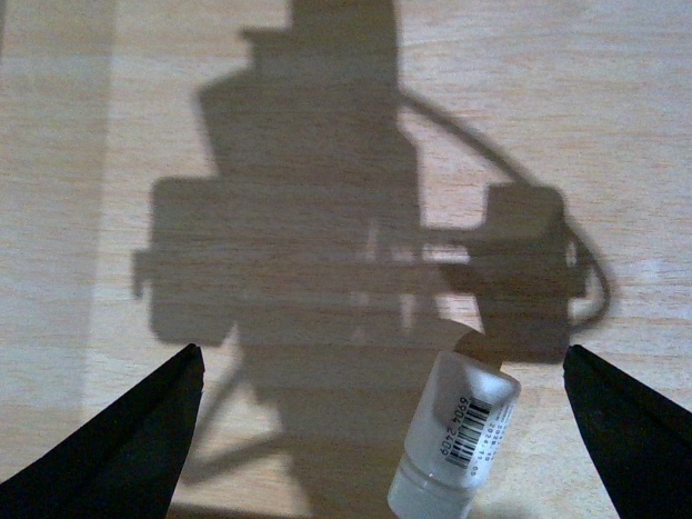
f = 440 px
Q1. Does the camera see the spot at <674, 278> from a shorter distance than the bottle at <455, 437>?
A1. No.

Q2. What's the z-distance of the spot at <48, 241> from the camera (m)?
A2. About 0.170 meters from the camera.

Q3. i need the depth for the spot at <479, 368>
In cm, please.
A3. That's 11.8 centimeters.

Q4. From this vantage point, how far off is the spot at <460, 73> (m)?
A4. Close to 0.149 meters.

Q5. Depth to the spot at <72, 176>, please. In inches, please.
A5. 6.7 inches, roughly.

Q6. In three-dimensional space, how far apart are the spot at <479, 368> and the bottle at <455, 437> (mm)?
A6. Straight line: 20 millimeters.

